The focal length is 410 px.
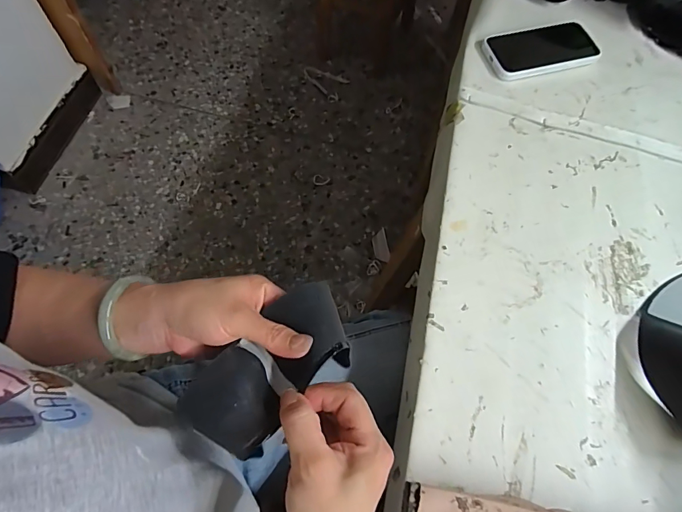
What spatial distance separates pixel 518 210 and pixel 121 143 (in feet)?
4.296

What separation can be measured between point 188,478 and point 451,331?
27.9 cm

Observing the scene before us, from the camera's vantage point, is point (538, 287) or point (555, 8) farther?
point (555, 8)

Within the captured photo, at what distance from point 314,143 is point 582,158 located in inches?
39.19

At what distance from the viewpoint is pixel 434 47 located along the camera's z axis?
1612 millimetres

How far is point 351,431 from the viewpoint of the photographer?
27.1cm

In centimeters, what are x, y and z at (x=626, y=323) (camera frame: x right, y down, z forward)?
(31.5, 7.5, 44.9)

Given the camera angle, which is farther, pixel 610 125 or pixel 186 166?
pixel 186 166

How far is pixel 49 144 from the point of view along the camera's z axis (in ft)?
4.244

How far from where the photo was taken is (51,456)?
0.687 ft

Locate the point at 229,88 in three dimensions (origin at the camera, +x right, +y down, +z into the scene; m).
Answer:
(-0.404, -0.610, 1.481)

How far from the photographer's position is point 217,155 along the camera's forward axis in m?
1.360

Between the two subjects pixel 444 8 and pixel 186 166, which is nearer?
pixel 186 166

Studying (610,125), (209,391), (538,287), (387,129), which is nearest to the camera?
(209,391)

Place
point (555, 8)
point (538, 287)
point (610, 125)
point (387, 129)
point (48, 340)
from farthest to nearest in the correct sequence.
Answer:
point (387, 129) > point (555, 8) > point (610, 125) > point (538, 287) > point (48, 340)

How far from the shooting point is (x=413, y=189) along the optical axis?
134.8cm

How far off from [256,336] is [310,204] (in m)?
1.027

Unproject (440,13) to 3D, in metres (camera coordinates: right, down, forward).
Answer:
(0.428, -1.039, 1.749)

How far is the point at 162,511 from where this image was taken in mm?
248

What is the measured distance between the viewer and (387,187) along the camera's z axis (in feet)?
4.437

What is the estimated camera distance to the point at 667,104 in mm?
585

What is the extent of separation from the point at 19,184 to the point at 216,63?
78.4 cm

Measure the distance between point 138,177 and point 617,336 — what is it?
1.323 metres
